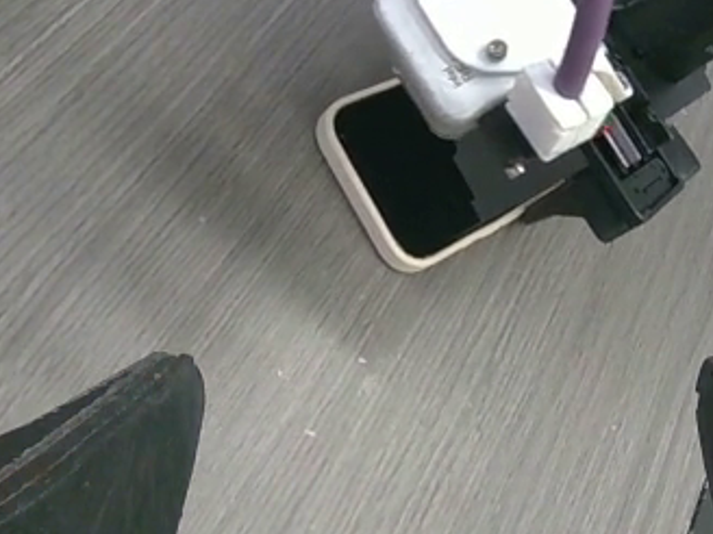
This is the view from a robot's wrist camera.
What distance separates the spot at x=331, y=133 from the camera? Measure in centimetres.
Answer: 34.0 centimetres
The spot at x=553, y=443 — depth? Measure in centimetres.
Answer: 35.2 centimetres
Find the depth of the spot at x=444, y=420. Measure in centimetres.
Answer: 33.3 centimetres
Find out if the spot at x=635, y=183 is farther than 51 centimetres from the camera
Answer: nope
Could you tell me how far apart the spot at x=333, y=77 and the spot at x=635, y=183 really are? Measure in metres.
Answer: 0.147 metres
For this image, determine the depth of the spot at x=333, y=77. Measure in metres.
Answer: 0.358 metres
